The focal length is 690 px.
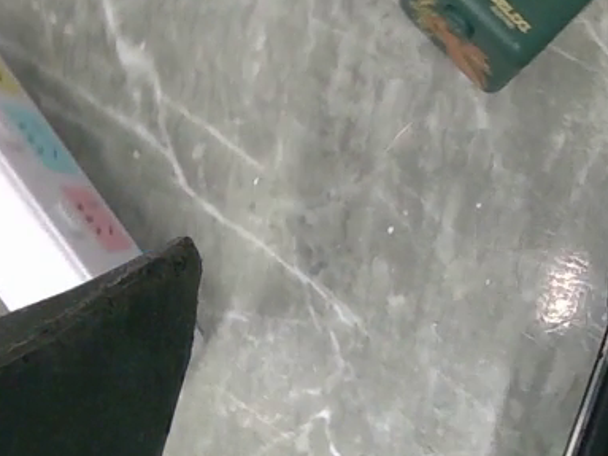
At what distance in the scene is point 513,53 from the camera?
22.9 cm

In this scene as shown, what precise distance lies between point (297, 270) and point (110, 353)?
8.85 inches

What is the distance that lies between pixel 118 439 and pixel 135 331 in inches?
0.67

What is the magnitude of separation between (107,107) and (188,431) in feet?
0.521

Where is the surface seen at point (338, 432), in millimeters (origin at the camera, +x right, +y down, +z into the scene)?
(19, 98, 341)

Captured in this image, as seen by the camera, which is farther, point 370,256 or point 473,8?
point 370,256

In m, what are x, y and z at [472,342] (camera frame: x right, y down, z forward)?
(0.083, 0.056, 0.331)

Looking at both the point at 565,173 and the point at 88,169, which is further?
the point at 88,169

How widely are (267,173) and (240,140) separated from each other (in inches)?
0.81

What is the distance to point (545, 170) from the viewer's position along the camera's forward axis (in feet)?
1.056

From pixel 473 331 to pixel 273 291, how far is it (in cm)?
9.9

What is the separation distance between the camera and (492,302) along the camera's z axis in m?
0.329

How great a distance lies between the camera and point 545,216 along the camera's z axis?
32.3cm

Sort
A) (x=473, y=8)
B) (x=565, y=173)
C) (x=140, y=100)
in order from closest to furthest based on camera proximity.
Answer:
(x=473, y=8) < (x=565, y=173) < (x=140, y=100)

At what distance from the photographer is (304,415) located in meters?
0.342

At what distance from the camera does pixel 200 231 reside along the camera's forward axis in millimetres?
342

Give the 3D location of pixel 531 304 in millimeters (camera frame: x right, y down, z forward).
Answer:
(112, 38, 327)

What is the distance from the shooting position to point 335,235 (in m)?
0.335

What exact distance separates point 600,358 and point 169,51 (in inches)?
10.17

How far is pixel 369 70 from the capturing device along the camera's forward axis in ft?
1.079

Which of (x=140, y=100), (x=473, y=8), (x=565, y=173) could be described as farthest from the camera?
(x=140, y=100)

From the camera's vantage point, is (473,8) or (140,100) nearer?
(473,8)

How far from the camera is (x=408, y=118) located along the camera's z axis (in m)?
0.328
